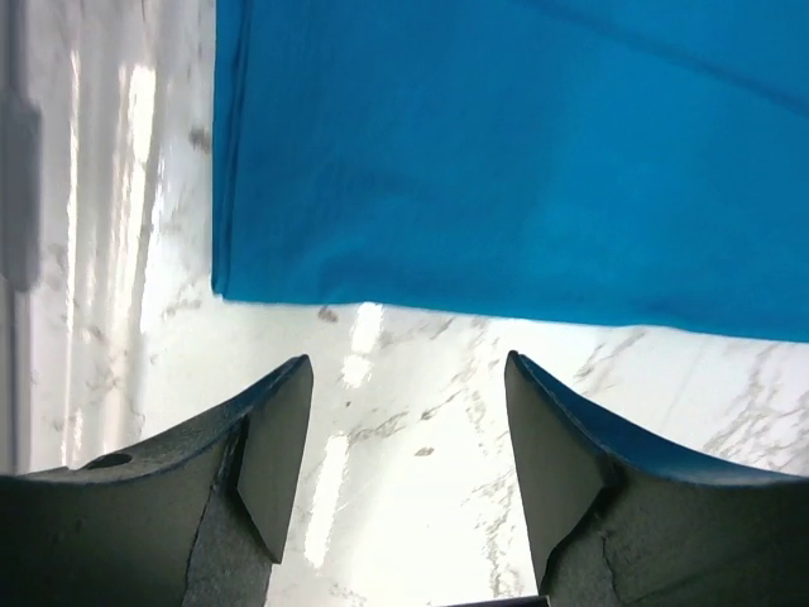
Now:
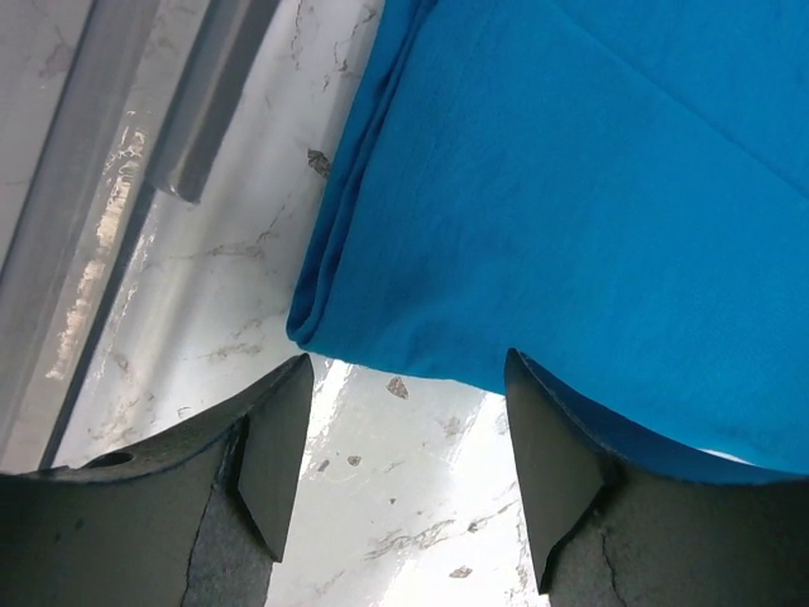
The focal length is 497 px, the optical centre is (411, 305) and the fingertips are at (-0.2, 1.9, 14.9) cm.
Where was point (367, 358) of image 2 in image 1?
[284, 297]
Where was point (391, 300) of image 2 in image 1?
[291, 248]
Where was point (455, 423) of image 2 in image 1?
[386, 335]
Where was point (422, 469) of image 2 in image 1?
[368, 376]
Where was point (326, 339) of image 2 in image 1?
[242, 288]
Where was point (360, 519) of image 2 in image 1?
[323, 421]
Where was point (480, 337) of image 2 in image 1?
[385, 263]
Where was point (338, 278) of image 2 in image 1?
[235, 239]
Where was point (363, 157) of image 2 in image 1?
[235, 135]
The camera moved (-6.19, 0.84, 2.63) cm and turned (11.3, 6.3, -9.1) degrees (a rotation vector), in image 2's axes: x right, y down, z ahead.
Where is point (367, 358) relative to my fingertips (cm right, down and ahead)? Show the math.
Same point in image 1: (284, 297)
Lens distortion: small
With the camera's turn undone = (284, 297) rotated by (-11.3, -6.3, 9.1) degrees = (217, 371)
Disparity in x = 217 - 367 = -150 px
Pixels from centre = 217 - 411 = -194 px
Depth = (focal length * move right - pixels from centre * move ahead) / disparity = (497 * (-6.19) - (-194) * 2.63) / (-150) = (-3076.43 - (-510.22)) / (-150) = -2566.21 / (-150) = 17.1 cm
Right of the camera = (x - centre x) * depth / focal length = (367 - 411) * 17.1 / 497 = -1.5 cm
Down from the camera = (y - centre y) * depth / focal length = (358 - 305) * 17.1 / 497 = 1.8 cm
From the fingertips = (right, down, depth) - fingertips = (-1.5, 1.8, 17.1) - (-0.2, 1.9, 14.9) = (-1.3, -0.1, 2.2) cm
Is that point where the fingertips would close? maybe
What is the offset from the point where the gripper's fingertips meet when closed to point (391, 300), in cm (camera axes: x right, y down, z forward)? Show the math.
Same point in image 1: (291, 248)
Lens distortion: small
With the camera's turn undone = (291, 248) rotated by (-11.3, -6.3, 9.1) degrees = (236, 323)
Disparity in x = 236 - 391 = -155 px
Pixels from centre = 236 - 411 = -175 px
Depth = (focal length * move right - pixels from centre * move ahead) / disparity = (497 * (-6.19) - (-175) * 2.63) / (-155) = (-3076.43 - (-460.25)) / (-155) = -2616.18 / (-155) = 16.9 cm
Right of the camera = (x - centre x) * depth / focal length = (391 - 411) * 16.9 / 497 = -0.7 cm
Down from the camera = (y - centre y) * depth / focal length = (300 - 305) * 16.9 / 497 = -0.2 cm
From the fingertips = (right, down, depth) - fingertips = (-0.7, -0.2, 16.9) - (-0.2, 1.9, 14.9) = (-0.5, -2.1, 2.0) cm
Is that point where the fingertips would close? no
